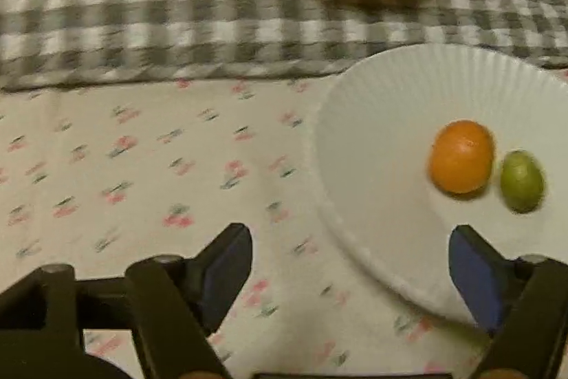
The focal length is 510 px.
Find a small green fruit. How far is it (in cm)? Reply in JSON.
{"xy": [523, 181], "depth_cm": 28.5}
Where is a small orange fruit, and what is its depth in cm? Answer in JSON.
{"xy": [463, 157], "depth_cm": 27.7}
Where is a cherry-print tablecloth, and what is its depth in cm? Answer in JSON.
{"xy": [83, 175], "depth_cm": 26.7}
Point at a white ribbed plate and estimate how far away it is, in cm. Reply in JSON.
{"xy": [392, 99], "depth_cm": 31.6}
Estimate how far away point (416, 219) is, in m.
0.270
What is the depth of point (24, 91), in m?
0.302
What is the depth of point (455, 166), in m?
0.278
